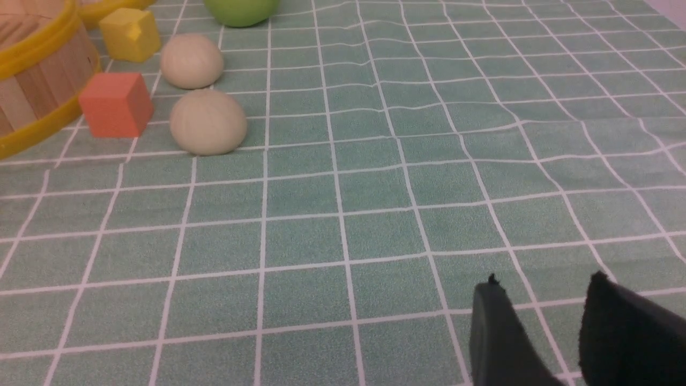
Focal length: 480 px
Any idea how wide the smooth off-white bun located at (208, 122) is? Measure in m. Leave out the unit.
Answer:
0.052
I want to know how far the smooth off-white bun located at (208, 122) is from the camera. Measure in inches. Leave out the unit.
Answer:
13.1
